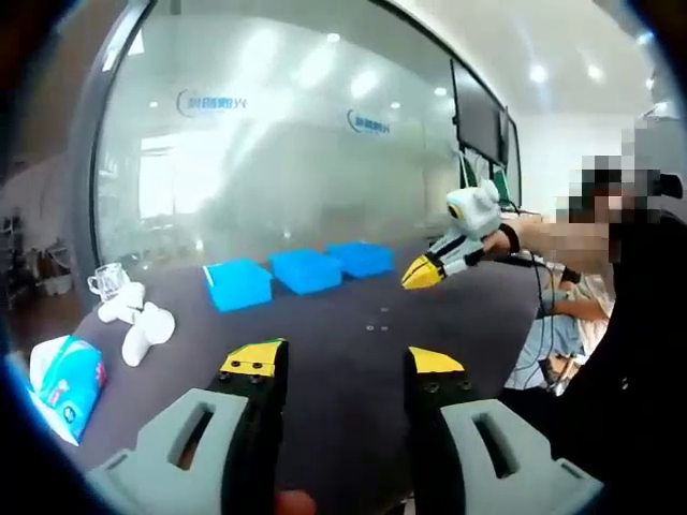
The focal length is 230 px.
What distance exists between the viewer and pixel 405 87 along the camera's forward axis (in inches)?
37.21

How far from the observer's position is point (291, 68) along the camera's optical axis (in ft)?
2.015

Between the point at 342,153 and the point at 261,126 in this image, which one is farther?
the point at 342,153

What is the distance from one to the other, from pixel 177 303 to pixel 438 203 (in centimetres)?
129.0

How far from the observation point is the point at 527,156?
2.322 m

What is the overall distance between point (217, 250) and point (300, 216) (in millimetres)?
302

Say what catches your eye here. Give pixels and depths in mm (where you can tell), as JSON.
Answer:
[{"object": "glass wall", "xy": [322, 140]}, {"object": "dark table", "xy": [322, 374], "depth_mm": 239}, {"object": "person", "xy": [633, 323]}, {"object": "tissue pack", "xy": [64, 381]}]

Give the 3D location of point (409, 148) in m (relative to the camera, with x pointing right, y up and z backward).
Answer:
(0.295, 0.508, -1.022)

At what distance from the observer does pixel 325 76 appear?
0.699 m

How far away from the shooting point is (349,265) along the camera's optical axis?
23.25 inches

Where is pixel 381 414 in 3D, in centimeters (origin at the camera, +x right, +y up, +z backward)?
(3.1, -15.7, -17.7)

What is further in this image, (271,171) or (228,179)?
(271,171)

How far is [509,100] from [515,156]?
0.803 meters

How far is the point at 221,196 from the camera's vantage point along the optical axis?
0.597m

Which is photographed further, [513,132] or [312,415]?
[513,132]

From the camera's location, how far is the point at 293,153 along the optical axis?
0.704 m

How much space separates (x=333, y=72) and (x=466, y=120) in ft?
1.843

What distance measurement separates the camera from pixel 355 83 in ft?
2.558
